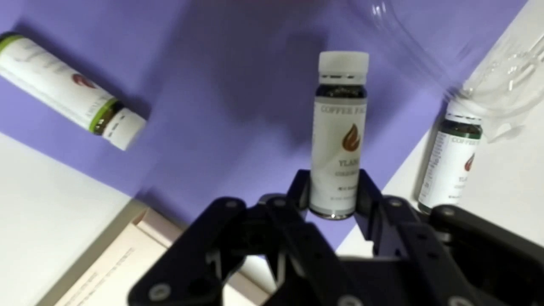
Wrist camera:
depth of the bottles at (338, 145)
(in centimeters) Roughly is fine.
14
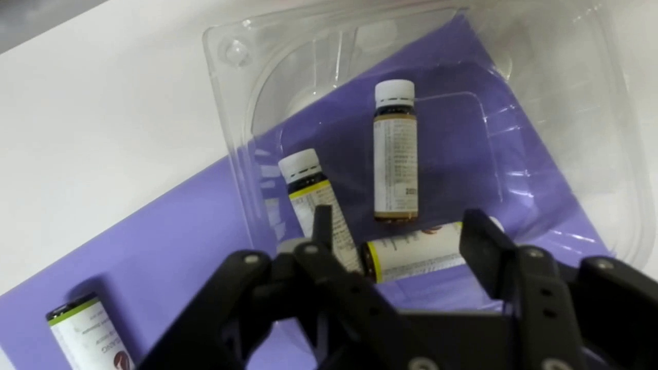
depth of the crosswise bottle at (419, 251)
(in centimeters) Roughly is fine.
20
